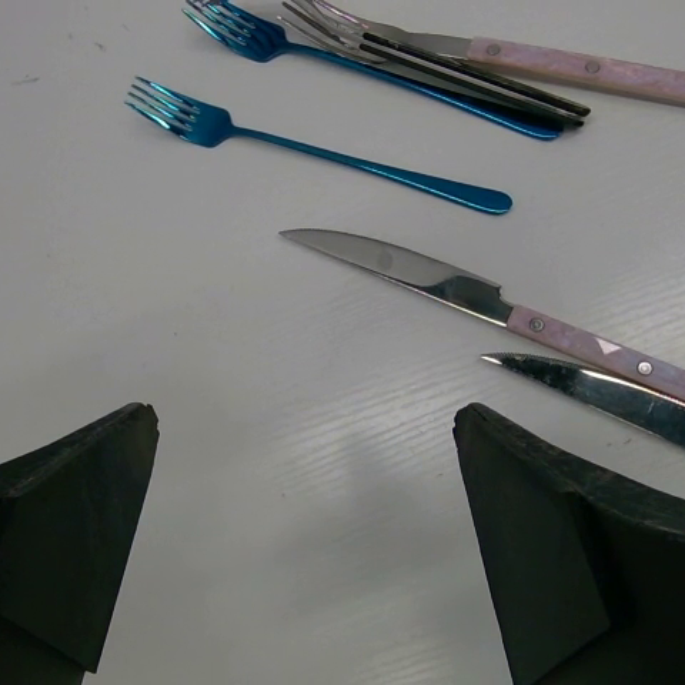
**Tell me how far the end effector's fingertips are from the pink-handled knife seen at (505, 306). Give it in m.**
That's about 0.139 meters.

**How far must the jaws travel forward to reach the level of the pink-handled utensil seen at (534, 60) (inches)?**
Roughly 7.6 inches.

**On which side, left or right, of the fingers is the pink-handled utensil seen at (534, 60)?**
Should be right.

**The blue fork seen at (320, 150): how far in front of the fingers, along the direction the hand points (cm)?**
It's 18.1 centimeters.

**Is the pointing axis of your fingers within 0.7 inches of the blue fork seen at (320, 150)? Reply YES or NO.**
NO

